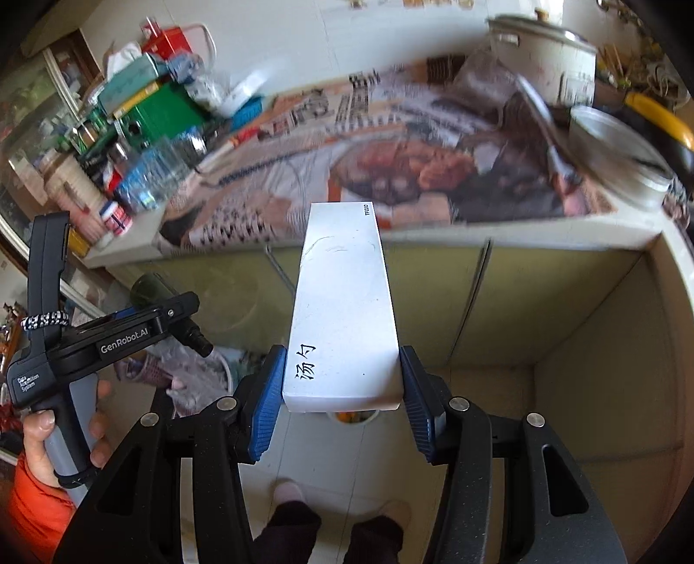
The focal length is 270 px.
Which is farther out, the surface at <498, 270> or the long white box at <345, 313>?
That's the surface at <498, 270>.

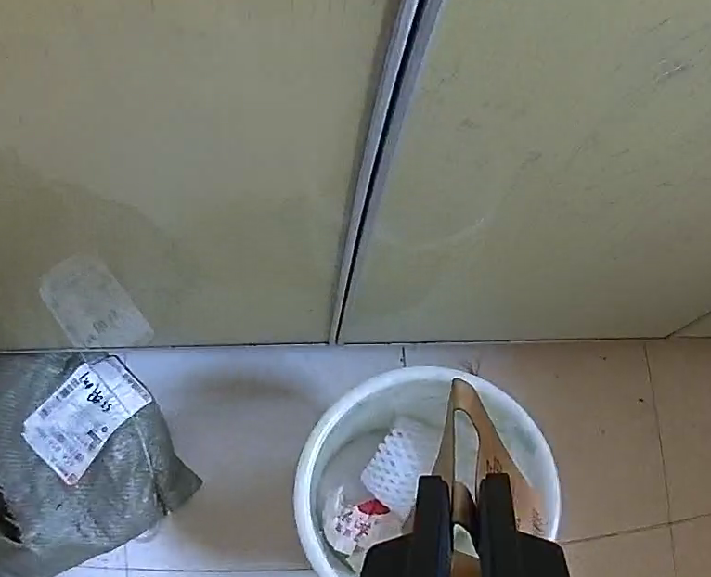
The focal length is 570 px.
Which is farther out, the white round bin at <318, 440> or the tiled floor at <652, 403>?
That's the tiled floor.

